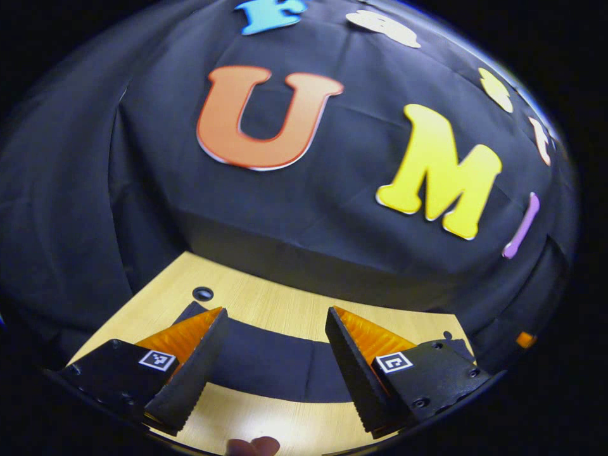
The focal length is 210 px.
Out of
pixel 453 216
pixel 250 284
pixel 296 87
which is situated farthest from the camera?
pixel 250 284

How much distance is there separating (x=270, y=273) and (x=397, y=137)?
1.700 feet

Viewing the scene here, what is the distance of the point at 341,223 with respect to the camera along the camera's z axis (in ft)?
1.492

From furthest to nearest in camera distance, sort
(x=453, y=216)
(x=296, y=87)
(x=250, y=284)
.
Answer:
(x=250, y=284) → (x=453, y=216) → (x=296, y=87)

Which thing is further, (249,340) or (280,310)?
(280,310)

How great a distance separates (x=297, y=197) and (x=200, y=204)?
237mm

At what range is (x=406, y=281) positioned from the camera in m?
0.518

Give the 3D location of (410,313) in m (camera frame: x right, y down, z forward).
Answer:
(0.406, 0.354, 0.617)

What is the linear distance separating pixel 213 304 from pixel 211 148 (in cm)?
41.9

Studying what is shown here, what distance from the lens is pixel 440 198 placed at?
1.354 ft

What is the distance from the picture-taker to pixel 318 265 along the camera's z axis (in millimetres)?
512

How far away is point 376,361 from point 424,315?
30.43 inches

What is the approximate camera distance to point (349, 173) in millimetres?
414

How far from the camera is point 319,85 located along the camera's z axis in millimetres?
342

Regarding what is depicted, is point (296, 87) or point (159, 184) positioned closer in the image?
point (296, 87)

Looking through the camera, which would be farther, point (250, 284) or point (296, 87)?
point (250, 284)

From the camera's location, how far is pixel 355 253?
1.583 ft

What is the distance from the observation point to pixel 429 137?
0.361 meters

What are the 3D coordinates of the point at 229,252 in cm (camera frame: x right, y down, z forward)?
(-20.4, 7.6, 52.6)

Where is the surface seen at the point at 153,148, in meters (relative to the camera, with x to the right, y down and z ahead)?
(-0.378, -0.239, 0.376)

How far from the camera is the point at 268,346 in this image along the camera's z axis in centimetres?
35.8

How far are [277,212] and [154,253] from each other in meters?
0.487

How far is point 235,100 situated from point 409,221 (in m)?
0.516
